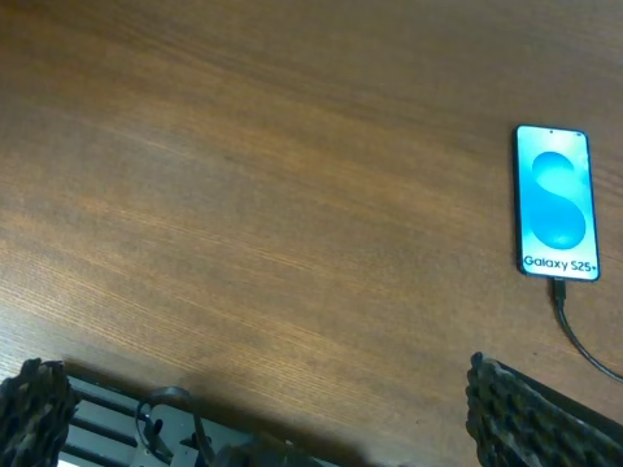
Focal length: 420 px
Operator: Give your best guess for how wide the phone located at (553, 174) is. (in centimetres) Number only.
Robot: 7.8
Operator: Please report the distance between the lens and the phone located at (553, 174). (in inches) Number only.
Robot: 16.5
